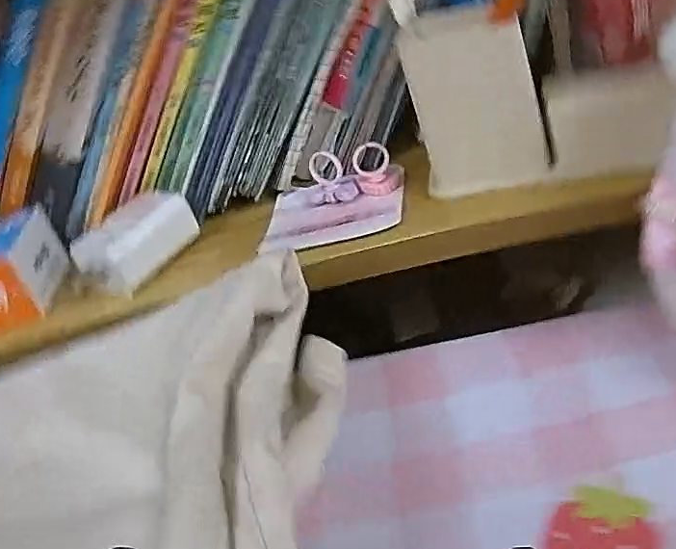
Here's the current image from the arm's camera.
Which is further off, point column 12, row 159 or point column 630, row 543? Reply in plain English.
Point column 12, row 159 sits farther back.
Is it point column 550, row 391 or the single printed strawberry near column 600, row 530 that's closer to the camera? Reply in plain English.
It looks like the single printed strawberry near column 600, row 530 is nearer.
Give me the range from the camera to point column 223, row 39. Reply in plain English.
Looks like 324 millimeters.
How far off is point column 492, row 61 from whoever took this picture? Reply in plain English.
I'd estimate 280 millimeters.
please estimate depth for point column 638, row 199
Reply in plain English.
I'd estimate 282 millimeters.
